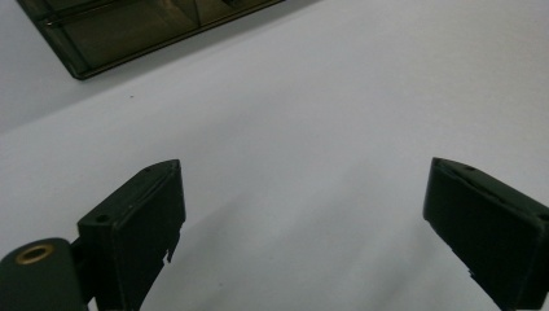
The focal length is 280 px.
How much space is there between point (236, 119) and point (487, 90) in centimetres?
14.9

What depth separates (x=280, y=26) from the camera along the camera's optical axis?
19.6 centimetres

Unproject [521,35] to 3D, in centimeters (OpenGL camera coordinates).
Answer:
(17.5, 8.5, -19.7)

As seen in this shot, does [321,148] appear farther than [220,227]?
Yes

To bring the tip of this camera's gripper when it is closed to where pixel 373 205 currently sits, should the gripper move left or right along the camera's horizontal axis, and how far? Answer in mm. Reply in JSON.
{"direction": "right", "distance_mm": 33}

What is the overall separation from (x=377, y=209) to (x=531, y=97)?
12.7 centimetres

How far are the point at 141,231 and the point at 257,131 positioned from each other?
0.09 metres

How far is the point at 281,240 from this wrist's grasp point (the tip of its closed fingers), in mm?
28

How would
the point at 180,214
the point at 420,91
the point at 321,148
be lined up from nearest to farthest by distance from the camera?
the point at 180,214, the point at 321,148, the point at 420,91

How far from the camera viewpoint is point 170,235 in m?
0.08

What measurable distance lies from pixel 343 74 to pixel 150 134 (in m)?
0.12

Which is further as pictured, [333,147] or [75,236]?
[333,147]

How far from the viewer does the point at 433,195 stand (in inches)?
3.33

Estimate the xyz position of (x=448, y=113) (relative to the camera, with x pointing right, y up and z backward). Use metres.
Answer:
(0.097, 0.023, -0.154)

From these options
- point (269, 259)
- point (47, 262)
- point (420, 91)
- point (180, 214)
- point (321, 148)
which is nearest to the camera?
point (47, 262)

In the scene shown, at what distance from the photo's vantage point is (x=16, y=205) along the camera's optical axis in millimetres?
118

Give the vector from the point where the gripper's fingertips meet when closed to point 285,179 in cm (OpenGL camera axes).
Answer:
(-0.5, -0.4, -1.5)

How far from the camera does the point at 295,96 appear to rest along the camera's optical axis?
0.16 meters

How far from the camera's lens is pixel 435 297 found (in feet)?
0.33

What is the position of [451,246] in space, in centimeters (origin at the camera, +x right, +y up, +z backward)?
(5.0, -2.6, -7.9)

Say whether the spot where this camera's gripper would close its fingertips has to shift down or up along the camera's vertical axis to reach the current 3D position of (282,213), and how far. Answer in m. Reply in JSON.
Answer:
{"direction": "down", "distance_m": 0.018}

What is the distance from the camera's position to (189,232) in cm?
11.3

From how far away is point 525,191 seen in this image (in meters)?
0.13

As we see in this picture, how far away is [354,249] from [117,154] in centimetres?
11.5

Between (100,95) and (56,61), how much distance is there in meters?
0.05

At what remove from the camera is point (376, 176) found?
130 mm

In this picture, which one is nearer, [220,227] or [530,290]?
[530,290]
